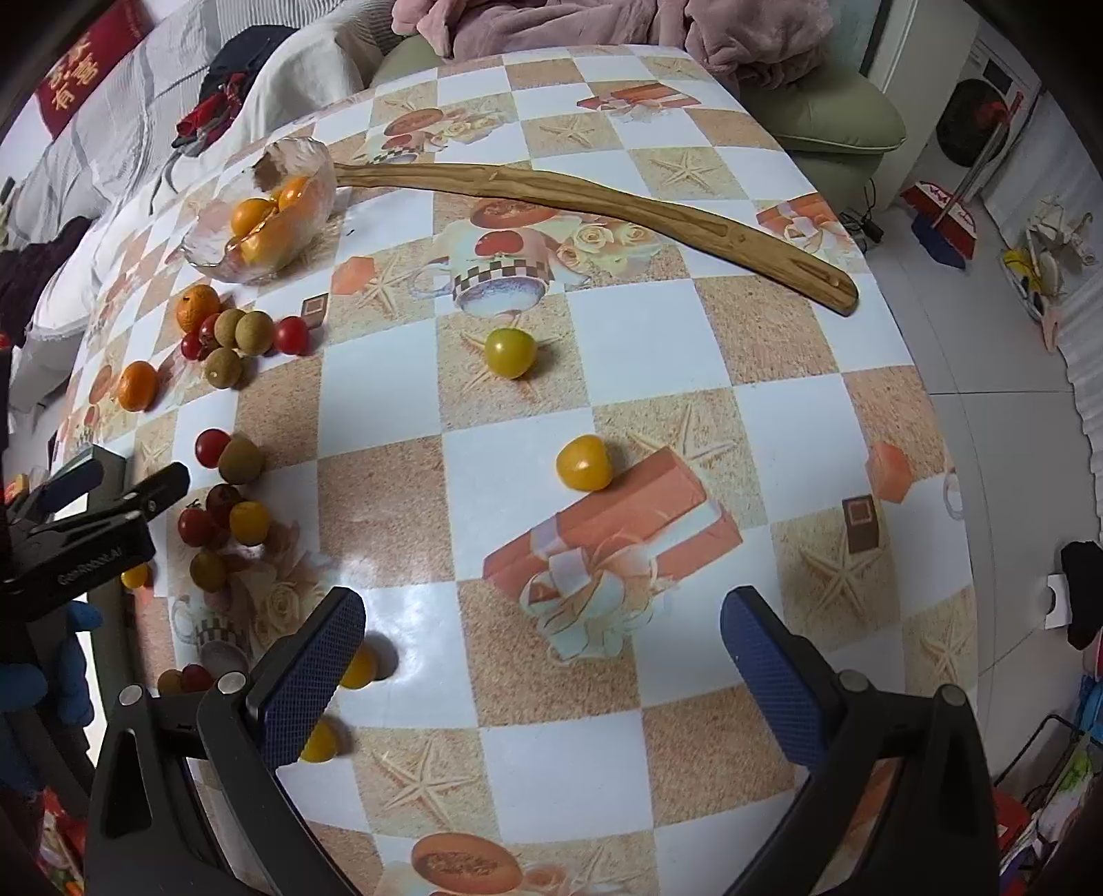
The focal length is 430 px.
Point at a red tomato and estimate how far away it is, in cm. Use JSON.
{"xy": [293, 337], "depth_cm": 19.3}
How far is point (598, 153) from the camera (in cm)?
22.7
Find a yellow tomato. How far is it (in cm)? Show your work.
Pixel: (584, 468)
Endpoints: (573, 440), (593, 491)
Size in pixels = sqrt((593 - 573)^2 + (491 - 440)^2) = 55 px
Actual size ≈ 2.1 cm
Distance = focal length * actual size / size in pixels = 430 * 2.1 / 55 = 16.4 cm
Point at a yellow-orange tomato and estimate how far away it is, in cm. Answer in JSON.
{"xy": [254, 209], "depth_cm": 21.5}
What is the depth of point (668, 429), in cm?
17.6
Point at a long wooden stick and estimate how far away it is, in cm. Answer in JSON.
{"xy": [706, 231], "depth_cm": 19.0}
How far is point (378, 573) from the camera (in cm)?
17.1
